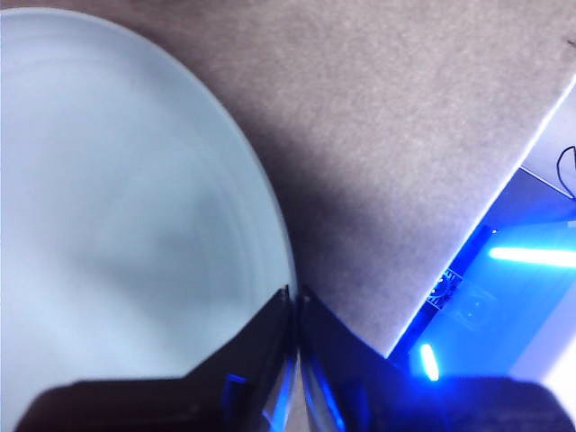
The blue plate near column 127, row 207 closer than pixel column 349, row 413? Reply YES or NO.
NO
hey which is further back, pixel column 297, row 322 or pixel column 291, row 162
pixel column 291, row 162
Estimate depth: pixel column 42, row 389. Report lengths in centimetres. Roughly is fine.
18
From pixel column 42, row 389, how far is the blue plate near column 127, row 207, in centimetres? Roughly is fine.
9
